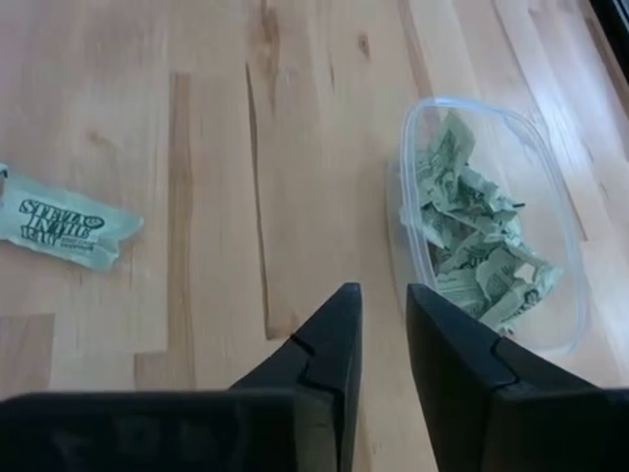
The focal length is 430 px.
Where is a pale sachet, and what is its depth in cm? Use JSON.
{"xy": [42, 216], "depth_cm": 18.5}
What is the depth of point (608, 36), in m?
0.43
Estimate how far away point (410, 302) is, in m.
0.10
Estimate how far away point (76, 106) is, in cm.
21.5
